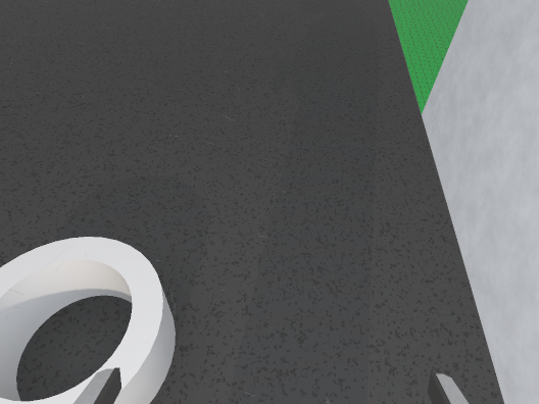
Question: Is my end effector aligned on the surface at <184, 304> inside 5 centimeters? Reply YES or NO.
Answer: NO

Question: I want to know the distance between the gripper fingertips and the roll of tape at pixel <15, 316>. Answer in centimetres. Roughly is fine.
Answer: 21

Question: I need to line up with the surface at <211, 257>. How far sideways? Answer in centimetres. Roughly is fine.
Answer: left by 6

